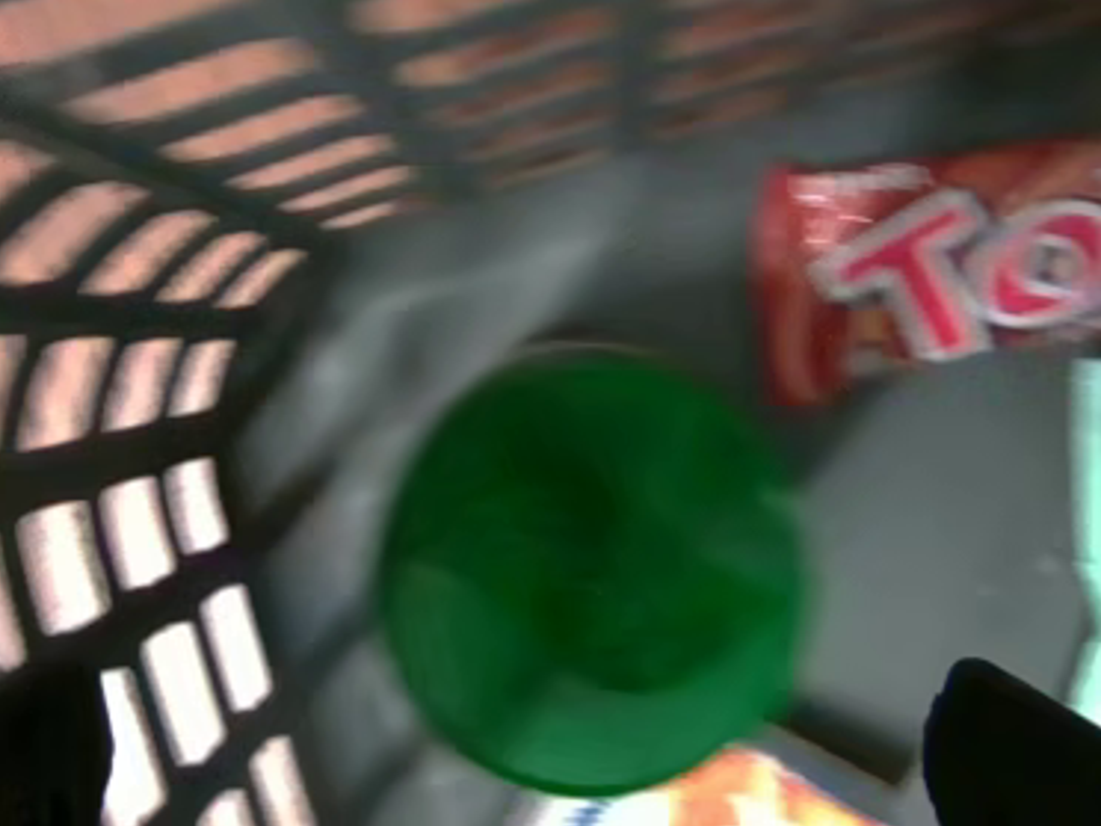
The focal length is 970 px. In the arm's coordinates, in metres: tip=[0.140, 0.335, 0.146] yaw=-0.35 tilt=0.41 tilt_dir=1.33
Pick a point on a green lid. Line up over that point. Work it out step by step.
Green lid: pixel (593, 587)
Spot straight below the gripper: (516, 594)
Error right in the picture ~ 0.010 m
Error up in the picture ~ 0.002 m
Picture right, in the arm's axes = (cos(yaw), sin(yaw)) = (cos(-0.35), sin(-0.35)) = (0.939, -0.343)
Picture up, in the arm's axes = (-sin(yaw), cos(yaw)) = (0.343, 0.939)
Move = error right * picture right + error up * picture up = 0.010 * (0.939, -0.343) + 0.002 * (0.343, 0.939) = (0.010, -0.002) m
Target = tip + move = (0.140, 0.335) + (0.010, -0.002) = (0.150, 0.333) m
Length of the move = sqrt(0.010**2 + (-0.002)**2) = 0.010 m
Lined up to begin with (within 0.02 m)? 0.010 < 0.02, so yes
